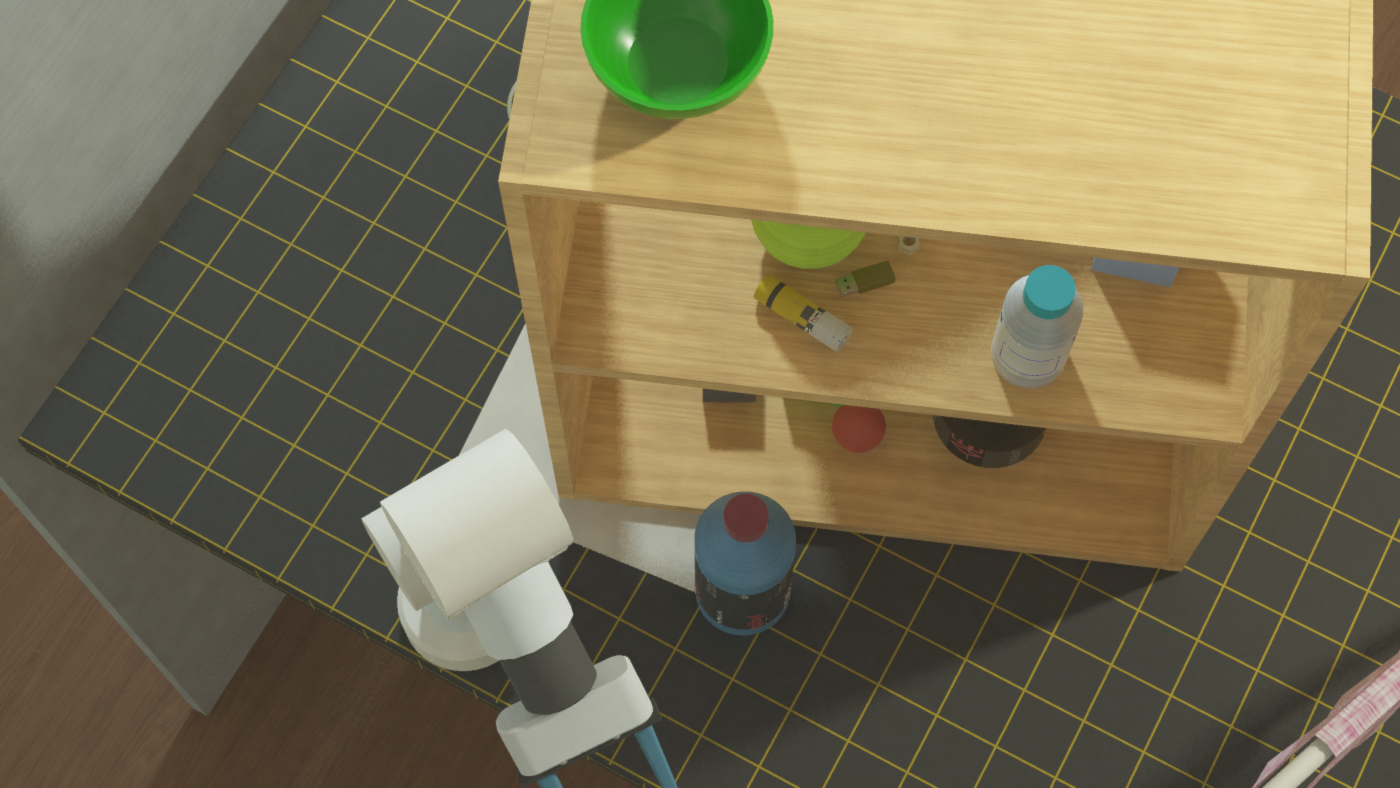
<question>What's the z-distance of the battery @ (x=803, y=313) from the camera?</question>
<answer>1.39 m</answer>
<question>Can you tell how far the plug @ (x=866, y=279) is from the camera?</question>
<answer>1.41 m</answer>
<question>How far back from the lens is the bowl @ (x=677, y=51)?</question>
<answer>1.20 m</answer>
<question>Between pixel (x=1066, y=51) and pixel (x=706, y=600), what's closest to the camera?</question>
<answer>pixel (x=1066, y=51)</answer>
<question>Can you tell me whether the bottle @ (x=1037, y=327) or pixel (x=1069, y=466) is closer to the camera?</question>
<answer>the bottle @ (x=1037, y=327)</answer>
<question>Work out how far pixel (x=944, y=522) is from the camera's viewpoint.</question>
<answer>1.62 m</answer>
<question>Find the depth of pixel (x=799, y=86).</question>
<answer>1.20 m</answer>
